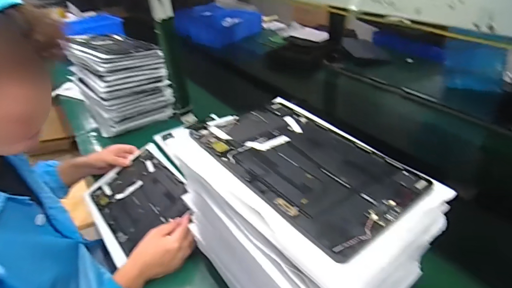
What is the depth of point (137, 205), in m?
0.675
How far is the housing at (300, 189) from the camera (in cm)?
37.8
